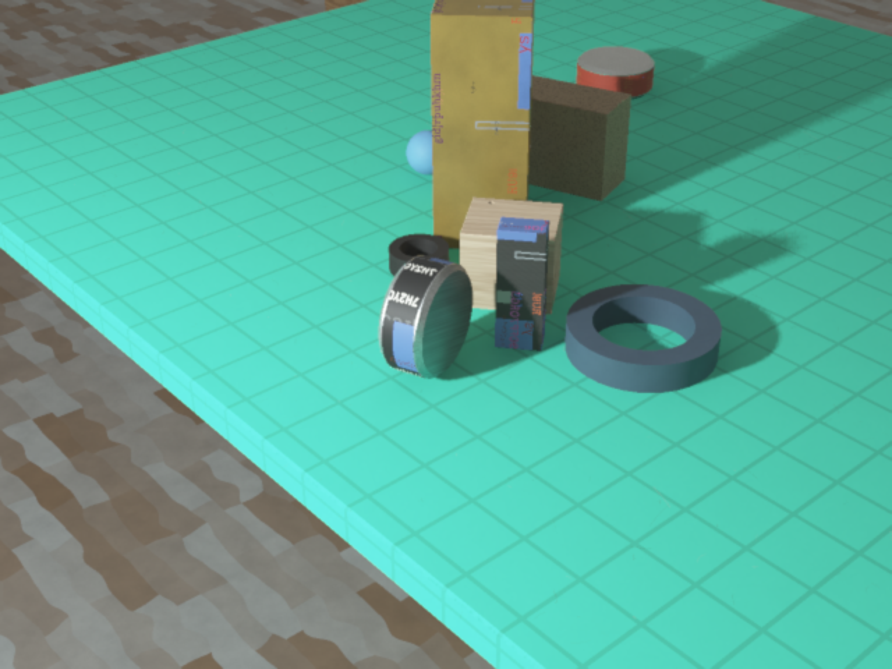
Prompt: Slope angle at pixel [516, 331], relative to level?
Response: 90 deg.

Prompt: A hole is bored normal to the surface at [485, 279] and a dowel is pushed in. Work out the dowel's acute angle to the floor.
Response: 0 deg.

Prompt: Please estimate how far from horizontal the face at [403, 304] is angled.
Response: 50 deg.

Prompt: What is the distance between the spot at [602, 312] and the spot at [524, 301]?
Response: 7.2 cm.

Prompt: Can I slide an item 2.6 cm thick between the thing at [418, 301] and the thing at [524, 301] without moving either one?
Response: No.

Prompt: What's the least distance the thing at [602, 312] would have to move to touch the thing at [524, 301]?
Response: 1.6 cm.

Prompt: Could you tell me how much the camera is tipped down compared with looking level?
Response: 32 deg.

